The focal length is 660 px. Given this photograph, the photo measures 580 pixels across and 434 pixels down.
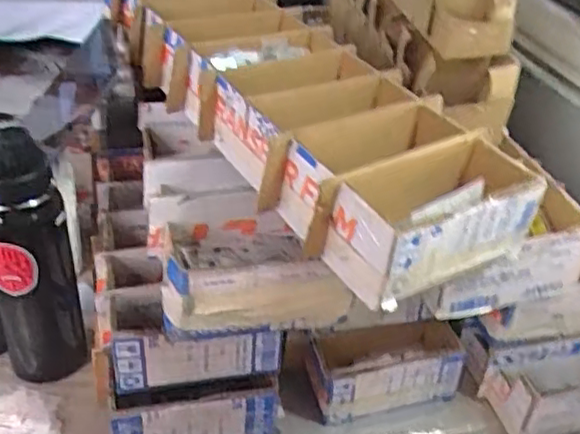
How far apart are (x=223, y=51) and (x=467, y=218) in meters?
0.374

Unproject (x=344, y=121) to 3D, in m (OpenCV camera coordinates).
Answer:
(0.050, -0.087, 0.600)

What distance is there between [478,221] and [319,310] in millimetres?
166

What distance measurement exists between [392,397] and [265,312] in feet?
0.729

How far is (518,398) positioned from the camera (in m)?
0.673

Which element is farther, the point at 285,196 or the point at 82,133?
the point at 82,133

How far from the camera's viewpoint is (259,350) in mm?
619

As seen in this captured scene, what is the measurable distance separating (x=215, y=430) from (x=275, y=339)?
0.119 meters

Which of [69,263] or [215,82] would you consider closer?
[215,82]

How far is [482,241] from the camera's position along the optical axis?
0.510 m

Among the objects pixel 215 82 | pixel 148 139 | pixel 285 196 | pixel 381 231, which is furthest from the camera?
pixel 148 139

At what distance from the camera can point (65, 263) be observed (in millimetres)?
699

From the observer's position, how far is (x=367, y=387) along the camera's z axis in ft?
2.207

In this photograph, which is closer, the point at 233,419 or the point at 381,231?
the point at 381,231

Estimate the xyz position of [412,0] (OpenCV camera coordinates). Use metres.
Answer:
(0.144, -0.254, 0.767)

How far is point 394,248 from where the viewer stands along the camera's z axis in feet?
1.477

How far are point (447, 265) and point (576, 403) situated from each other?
29.6cm

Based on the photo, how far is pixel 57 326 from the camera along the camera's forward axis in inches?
28.32

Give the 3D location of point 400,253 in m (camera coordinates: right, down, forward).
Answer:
(0.078, 0.026, 0.460)

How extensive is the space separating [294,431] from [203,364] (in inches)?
5.76

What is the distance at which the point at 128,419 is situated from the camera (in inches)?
23.90

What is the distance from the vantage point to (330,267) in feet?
1.772

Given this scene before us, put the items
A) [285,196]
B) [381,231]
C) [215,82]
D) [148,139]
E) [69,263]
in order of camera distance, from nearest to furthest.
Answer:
[381,231], [285,196], [215,82], [69,263], [148,139]
